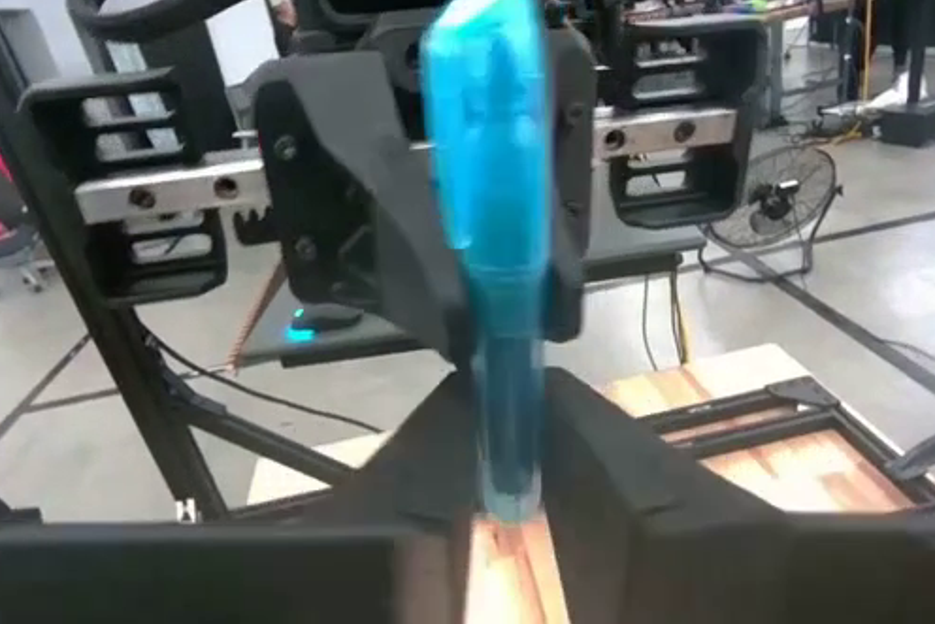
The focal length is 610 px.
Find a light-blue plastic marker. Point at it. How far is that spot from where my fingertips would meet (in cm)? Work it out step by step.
Where the fingertips would meet: pixel (507, 395), depth ≈ 10.9 cm
Light-blue plastic marker: pixel (485, 51), depth ≈ 7.4 cm
Forward = object depth - fingertip depth = 7.4 - 10.9 = -3.5 cm
Right of the fingertips ≈ -0.6 cm
Down from the fingertips ≈ -4.8 cm
Total distance = √(forward² + right² + down²) = √((-3.5)² + (-0.6)² + (-4.8)²) = 6.0 cm
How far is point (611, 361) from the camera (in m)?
2.462
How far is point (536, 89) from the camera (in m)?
0.078
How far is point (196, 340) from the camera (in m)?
3.528
